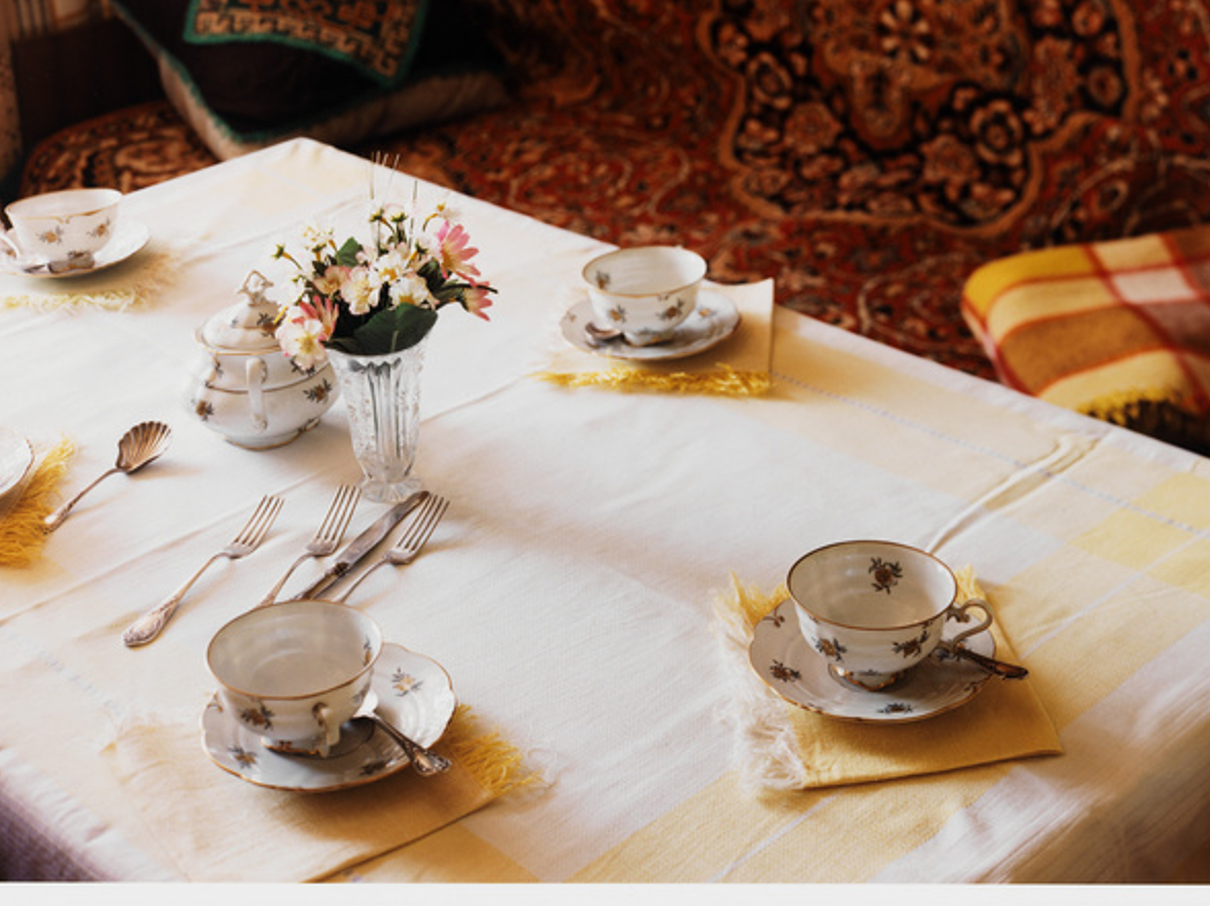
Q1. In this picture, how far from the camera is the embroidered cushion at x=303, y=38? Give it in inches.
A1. Roughly 115.3 inches from the viewpoint.

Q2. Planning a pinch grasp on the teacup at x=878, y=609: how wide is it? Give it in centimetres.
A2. roughly 11.4 centimetres

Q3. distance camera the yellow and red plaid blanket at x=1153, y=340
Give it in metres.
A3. Somewhere near 2.403 metres.

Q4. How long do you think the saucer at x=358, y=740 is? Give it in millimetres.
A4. 130 millimetres or so.

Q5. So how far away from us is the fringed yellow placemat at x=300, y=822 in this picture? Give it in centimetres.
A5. Approximately 122.9 centimetres.

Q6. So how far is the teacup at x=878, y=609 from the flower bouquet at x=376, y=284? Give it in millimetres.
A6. My estimate is 361 millimetres.

